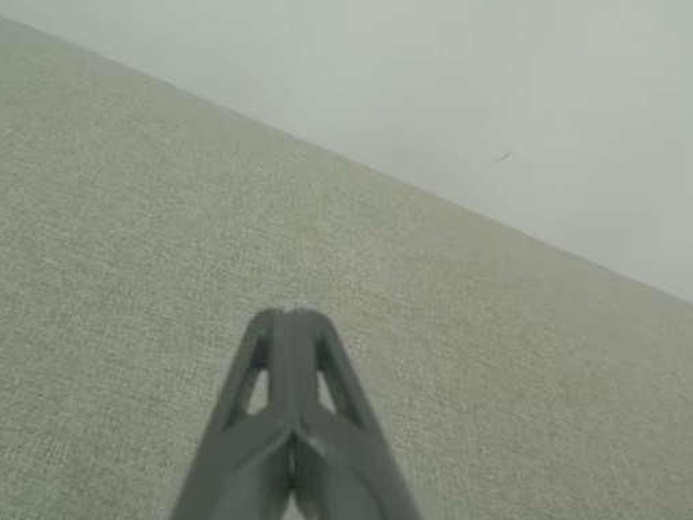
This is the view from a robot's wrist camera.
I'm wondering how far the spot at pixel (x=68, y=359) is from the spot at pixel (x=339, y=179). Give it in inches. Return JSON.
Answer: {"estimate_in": 9}
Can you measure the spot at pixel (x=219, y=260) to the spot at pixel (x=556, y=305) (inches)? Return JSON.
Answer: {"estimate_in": 9}
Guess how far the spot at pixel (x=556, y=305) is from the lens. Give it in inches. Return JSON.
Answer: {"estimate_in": 16}
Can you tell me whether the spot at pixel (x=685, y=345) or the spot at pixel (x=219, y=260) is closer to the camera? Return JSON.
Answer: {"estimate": "spot at pixel (x=219, y=260)"}
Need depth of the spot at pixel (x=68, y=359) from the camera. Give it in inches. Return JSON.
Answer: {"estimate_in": 8}
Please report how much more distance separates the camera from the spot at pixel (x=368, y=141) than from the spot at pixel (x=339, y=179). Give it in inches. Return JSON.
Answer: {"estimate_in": 9}
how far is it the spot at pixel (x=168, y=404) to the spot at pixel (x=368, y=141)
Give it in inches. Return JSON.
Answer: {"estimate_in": 19}
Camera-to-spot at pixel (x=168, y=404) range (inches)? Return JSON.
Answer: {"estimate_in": 8}
